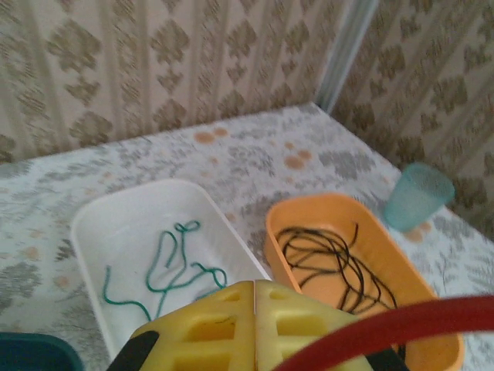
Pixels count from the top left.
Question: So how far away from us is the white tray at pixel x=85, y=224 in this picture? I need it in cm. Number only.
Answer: 33.9

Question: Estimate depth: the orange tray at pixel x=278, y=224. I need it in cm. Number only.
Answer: 42.7

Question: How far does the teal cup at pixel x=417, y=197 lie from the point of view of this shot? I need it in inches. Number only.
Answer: 17.6

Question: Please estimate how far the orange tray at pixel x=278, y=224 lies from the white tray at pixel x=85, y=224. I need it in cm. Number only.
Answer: 24.4

